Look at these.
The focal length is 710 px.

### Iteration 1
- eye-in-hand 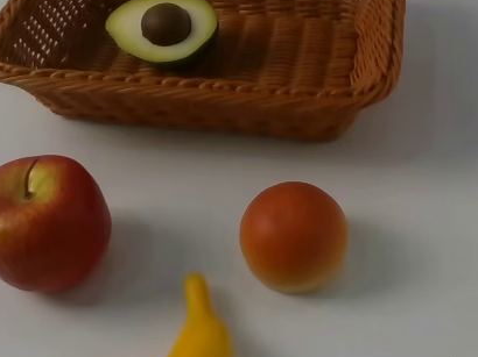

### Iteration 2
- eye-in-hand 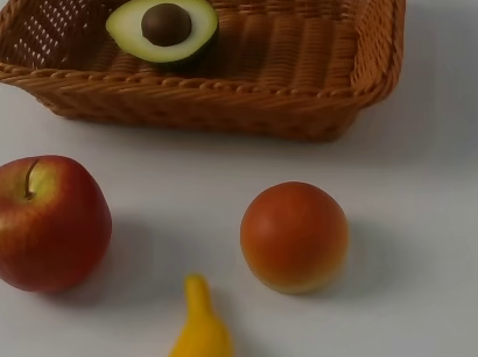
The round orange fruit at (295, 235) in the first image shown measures 6.4cm across.
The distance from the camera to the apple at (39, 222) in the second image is 39.4cm.
